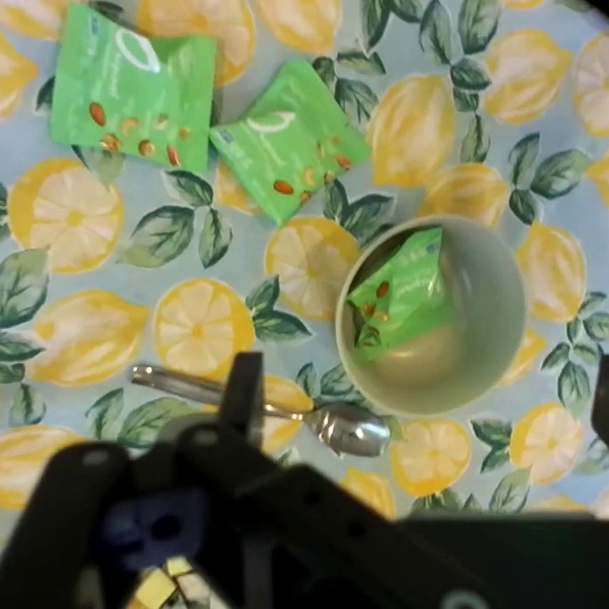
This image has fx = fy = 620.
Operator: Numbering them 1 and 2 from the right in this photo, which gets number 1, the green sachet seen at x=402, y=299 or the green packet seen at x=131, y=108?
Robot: the green sachet
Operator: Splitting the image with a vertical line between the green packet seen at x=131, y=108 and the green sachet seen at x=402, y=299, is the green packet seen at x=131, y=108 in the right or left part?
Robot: left
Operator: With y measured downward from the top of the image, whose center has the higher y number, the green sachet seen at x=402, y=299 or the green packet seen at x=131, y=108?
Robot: the green sachet
